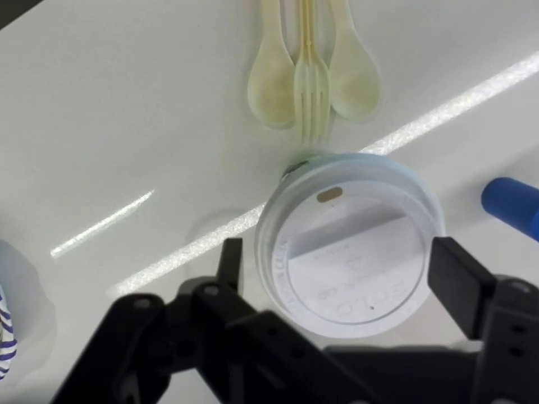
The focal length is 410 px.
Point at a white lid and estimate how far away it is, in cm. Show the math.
Pixel: (348, 229)
Edge pixels: (325, 335), (368, 156)
Apparent span = √((368 - 325)² + (335 - 156)²) = 184 px
Actual span ≈ 8.4 cm
Depth = focal length · actual span / apparent span = 410 · 8.4 / 184 = 18.7 cm
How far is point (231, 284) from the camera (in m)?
0.127
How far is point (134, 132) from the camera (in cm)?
28.9
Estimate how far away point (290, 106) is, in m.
0.275
